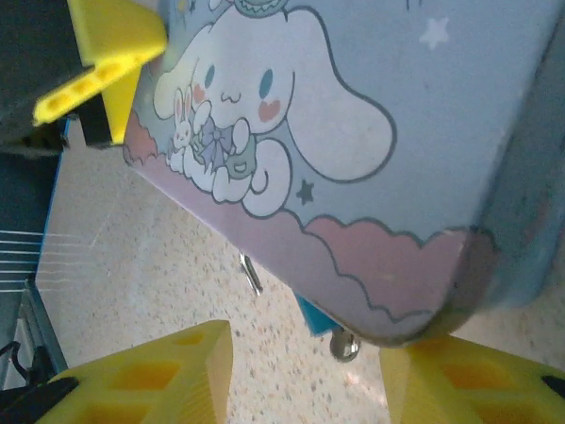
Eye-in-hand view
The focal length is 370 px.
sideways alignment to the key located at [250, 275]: Left: 0.03 meters
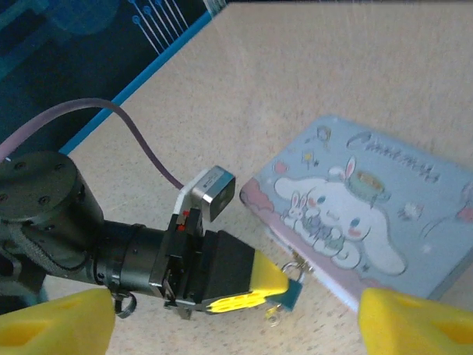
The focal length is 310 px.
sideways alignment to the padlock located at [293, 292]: Right: 0.05 meters
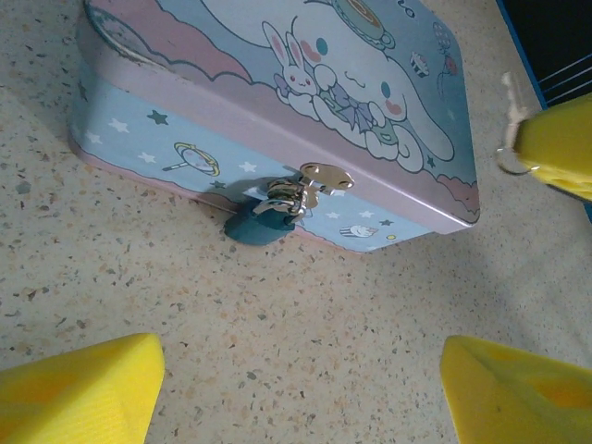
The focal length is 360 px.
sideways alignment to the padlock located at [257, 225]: Left: 0.02 meters
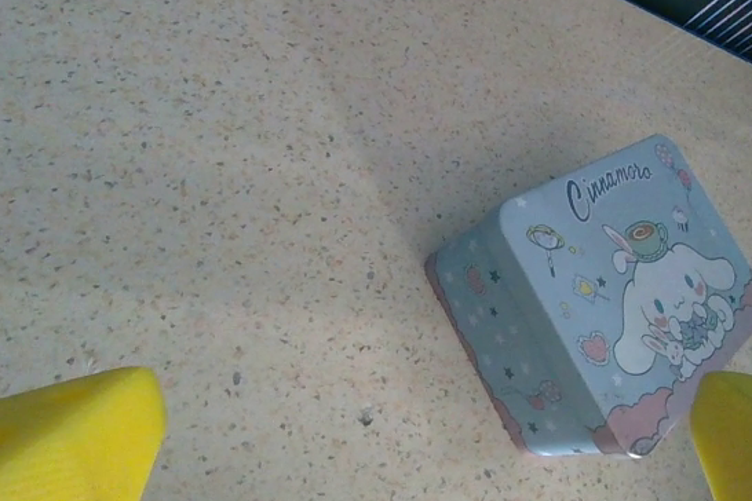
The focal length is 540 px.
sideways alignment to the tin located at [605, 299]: Right: 0.09 meters
